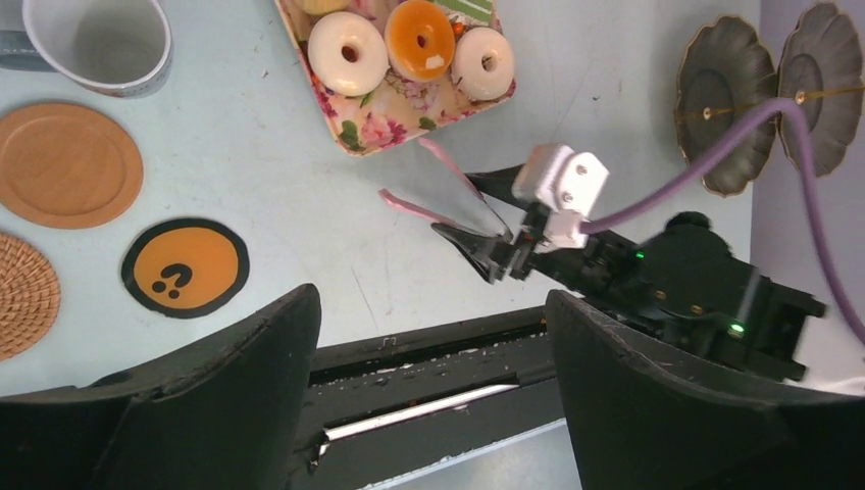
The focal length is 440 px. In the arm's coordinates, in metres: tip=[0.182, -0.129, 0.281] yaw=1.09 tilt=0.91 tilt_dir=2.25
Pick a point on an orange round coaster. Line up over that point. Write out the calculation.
Orange round coaster: pixel (70, 157)
Spot straight below the gripper: (292, 245)
Offset right in the image: about -0.154 m
Offset up in the image: about 0.070 m
Image right, in the arm's axes = (cos(yaw), sin(yaw)) = (cos(1.09), sin(1.09)) = (0.462, 0.887)
Image up, in the arm's axes = (-sin(yaw), cos(yaw)) = (-0.887, 0.462)
Move = offset right * image right + offset up * image up = -0.154 * (0.462, 0.887) + 0.070 * (-0.887, 0.462) = (-0.133, -0.104) m
New position = tip + move = (0.182, -0.129) + (-0.133, -0.104) = (0.049, -0.233) m
Length of the move = sqrt((-0.133)^2 + (-0.104)^2) = 0.169 m
Already lined up (within 0.02 m)? 0.169 >= 0.02, so no
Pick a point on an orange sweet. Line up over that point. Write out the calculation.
Orange sweet: pixel (418, 31)
Spot straight below the gripper: (292, 245)
Offset right in the image: about 0.109 m
Offset up in the image: about 0.193 m
Image right, in the arm's axes = (cos(yaw), sin(yaw)) = (cos(1.09), sin(1.09)) = (0.462, 0.887)
Image up, in the arm's axes = (-sin(yaw), cos(yaw)) = (-0.887, 0.462)
Move = offset right * image right + offset up * image up = 0.109 * (0.462, 0.887) + 0.193 * (-0.887, 0.462) = (-0.121, 0.186) m
New position = tip + move = (0.182, -0.129) + (-0.121, 0.186) = (0.061, 0.057) m
Length of the move = sqrt((-0.121)^2 + 0.186^2) = 0.222 m
Already lined up (within 0.02 m)? 0.222 >= 0.02, so no
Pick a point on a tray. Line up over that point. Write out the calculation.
Tray: pixel (376, 119)
Spot straight below the gripper: (292, 245)
Offset right in the image: about 0.080 m
Offset up in the image: about 0.117 m
Image right, in the arm's axes = (cos(yaw), sin(yaw)) = (cos(1.09), sin(1.09)) = (0.462, 0.887)
Image up, in the arm's axes = (-sin(yaw), cos(yaw)) = (-0.887, 0.462)
Move = offset right * image right + offset up * image up = 0.080 * (0.462, 0.887) + 0.117 * (-0.887, 0.462) = (-0.067, 0.125) m
New position = tip + move = (0.182, -0.129) + (-0.067, 0.125) = (0.115, -0.004) m
Length of the move = sqrt((-0.067)^2 + 0.125^2) = 0.142 m
Already lined up (within 0.02 m)? 0.142 >= 0.02, so no
